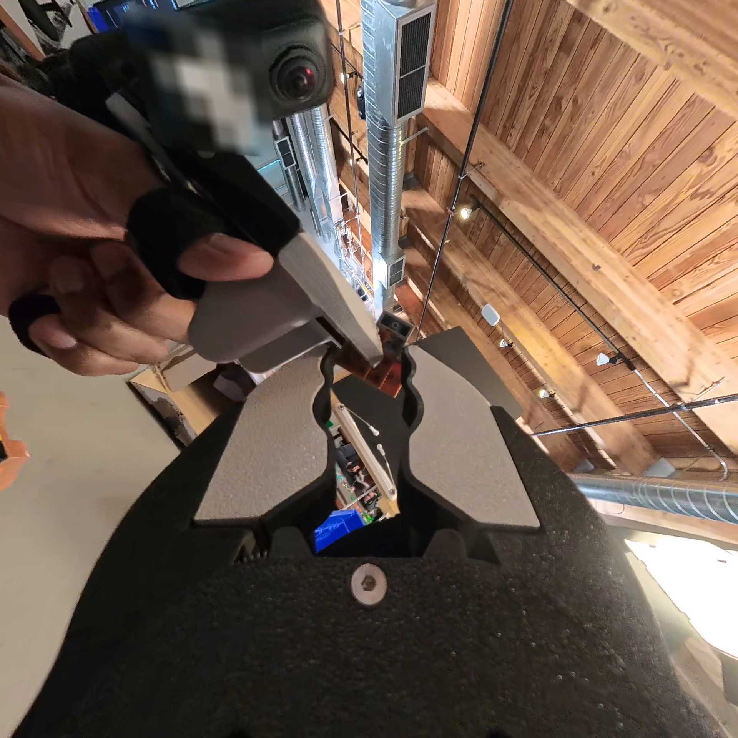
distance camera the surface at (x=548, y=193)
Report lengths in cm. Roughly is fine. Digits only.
265
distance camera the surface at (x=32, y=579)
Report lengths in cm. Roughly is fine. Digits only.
15
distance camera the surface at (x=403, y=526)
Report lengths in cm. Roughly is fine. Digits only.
13
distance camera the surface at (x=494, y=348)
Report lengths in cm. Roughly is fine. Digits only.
484
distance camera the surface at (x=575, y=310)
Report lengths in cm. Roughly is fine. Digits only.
316
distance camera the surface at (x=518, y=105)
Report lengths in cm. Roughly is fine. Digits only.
252
